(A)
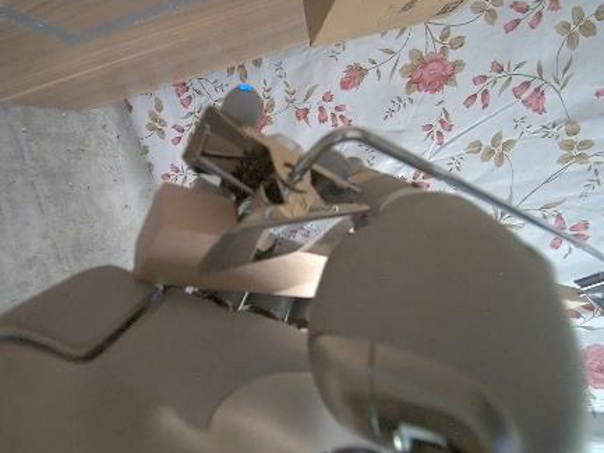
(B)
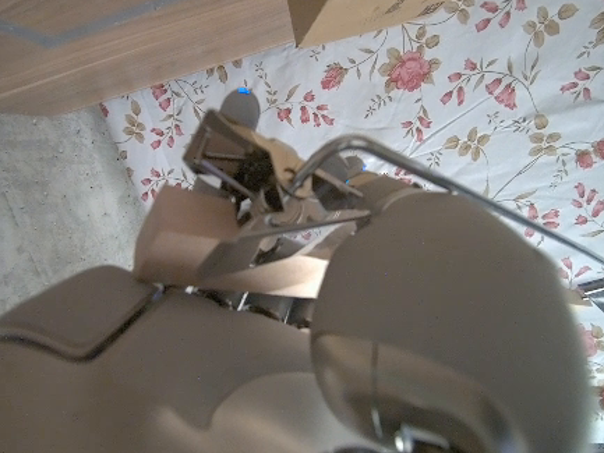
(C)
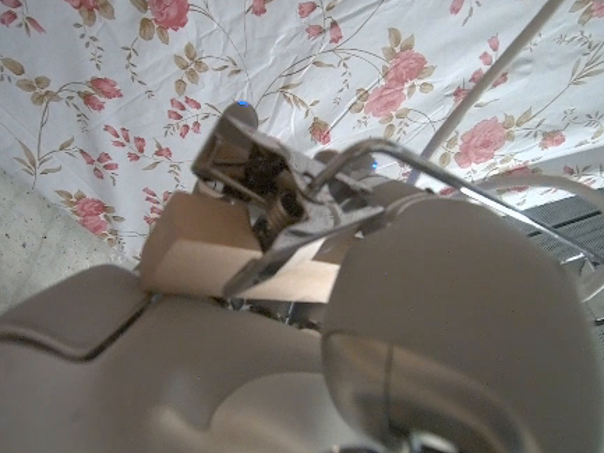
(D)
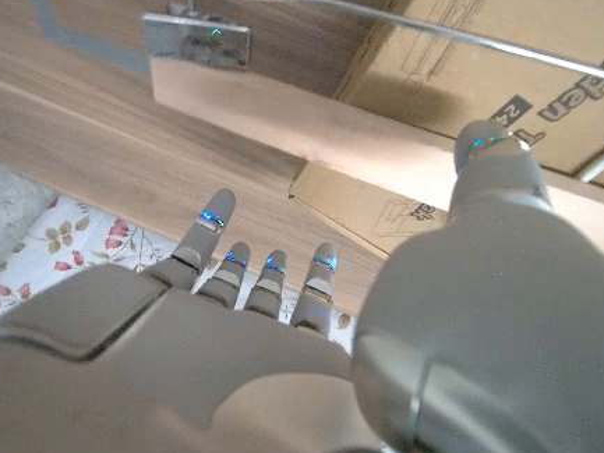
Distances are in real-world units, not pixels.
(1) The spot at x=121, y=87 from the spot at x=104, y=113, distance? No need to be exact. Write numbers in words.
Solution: five centimetres
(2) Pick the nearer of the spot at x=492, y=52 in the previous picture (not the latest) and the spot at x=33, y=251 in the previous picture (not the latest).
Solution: the spot at x=492, y=52 in the previous picture (not the latest)
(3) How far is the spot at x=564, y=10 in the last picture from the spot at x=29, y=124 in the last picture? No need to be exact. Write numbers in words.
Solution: forty-nine centimetres
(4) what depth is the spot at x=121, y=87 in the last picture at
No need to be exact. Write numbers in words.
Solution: twenty-eight centimetres
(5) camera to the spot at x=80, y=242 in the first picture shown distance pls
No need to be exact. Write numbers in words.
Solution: fifty-four centimetres
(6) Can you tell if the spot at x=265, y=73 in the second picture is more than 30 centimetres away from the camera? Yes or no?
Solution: yes
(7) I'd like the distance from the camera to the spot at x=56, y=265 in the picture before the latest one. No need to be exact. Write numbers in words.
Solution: sixty-three centimetres
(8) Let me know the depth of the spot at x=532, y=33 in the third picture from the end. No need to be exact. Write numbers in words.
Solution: fifty-three centimetres
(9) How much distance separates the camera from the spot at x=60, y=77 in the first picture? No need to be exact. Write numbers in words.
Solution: forty centimetres
